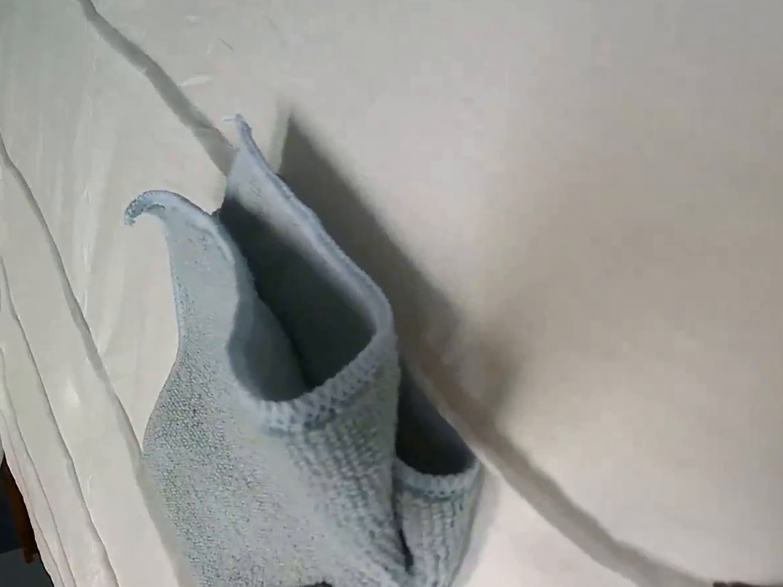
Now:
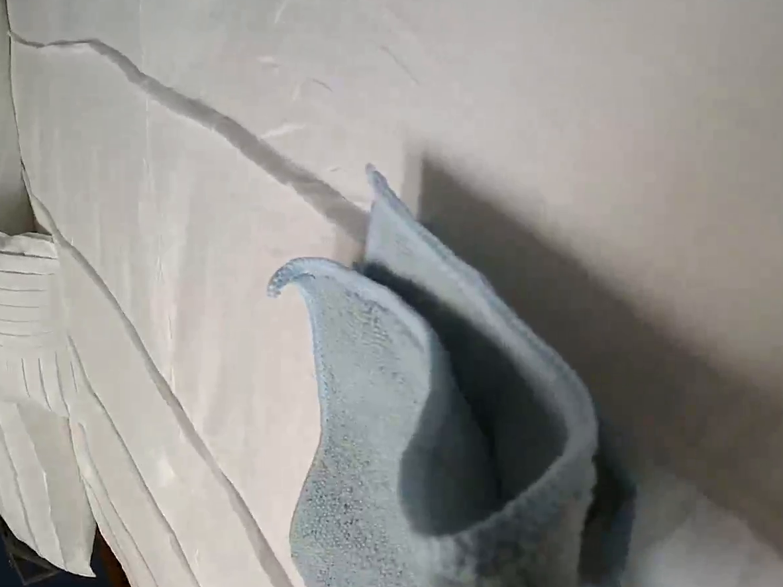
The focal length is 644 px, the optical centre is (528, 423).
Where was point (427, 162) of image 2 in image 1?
[292, 122]
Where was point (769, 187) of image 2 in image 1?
[490, 165]
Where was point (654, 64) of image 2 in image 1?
[435, 62]
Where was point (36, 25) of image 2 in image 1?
out of view
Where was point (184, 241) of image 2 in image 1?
[109, 172]
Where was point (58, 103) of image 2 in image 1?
[24, 28]
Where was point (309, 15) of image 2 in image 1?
out of view
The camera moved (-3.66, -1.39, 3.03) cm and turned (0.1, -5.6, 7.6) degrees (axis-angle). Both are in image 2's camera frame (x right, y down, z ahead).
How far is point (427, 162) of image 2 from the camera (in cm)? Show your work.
In image 1: (292, 122)
Lens distortion: too large to triangulate
Depth by eye ≈ 15.2 cm
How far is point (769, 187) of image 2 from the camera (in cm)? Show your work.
In image 1: (490, 165)
Lens distortion: small
Without the rotation = (490, 165) rotated by (-0.1, 5.6, -7.6) degrees = (519, 170)
Parallax in x = 519 - 769 = -250 px
Pixels from centre = 519 - 528 = -9 px
Depth = (focal length · move right - pixels from centre · move ahead) / parallax = (644 · (-3.66) - (-9) · 3.03) / (-250) = (-2357.04 - (-27.27)) / (-250) = -2329.77 / (-250) = 9.3 cm
